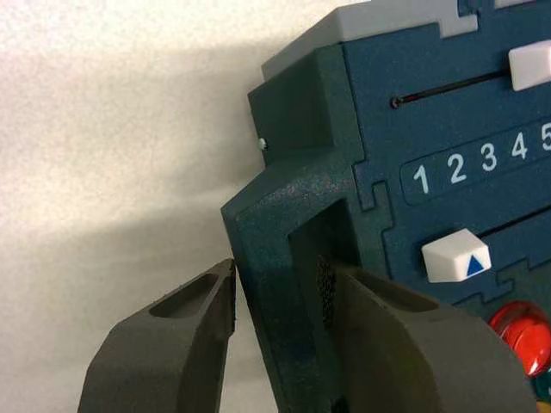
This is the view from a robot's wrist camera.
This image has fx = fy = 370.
Seen from the camera, pixel (355, 353) lies at a depth of one hundred nine millimetres.
When pixel (454, 218) and pixel (80, 203) are compared by distance to the camera, the closer is pixel (454, 218).
Pixel (93, 144) lies at a distance from pixel (355, 353) of about one hundred forty-three millimetres.
Of pixel (385, 162) and pixel (93, 144), the one in front from the camera's view is pixel (385, 162).
From the lens, pixel (411, 262) is about one hundred twenty-six millimetres away.
In camera coordinates, pixel (377, 179) has a depth of one hundred nineteen millimetres.
